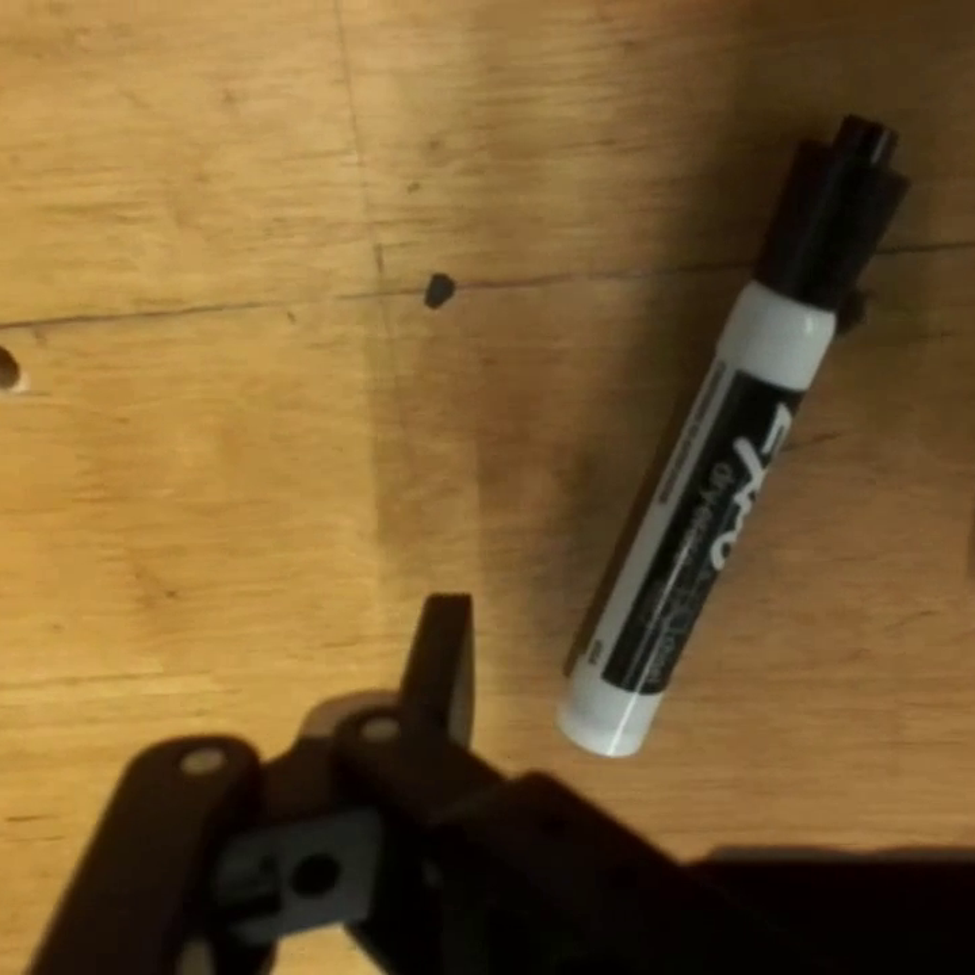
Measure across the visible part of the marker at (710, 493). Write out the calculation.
True span: about 12.0 cm
Opposite edges: (596, 752), (875, 123)
Span in the image = sqrt((875 - 596)^2 + (752 - 123)^2) = 688 px
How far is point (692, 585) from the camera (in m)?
0.178
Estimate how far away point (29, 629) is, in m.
0.217
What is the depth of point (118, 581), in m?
0.210
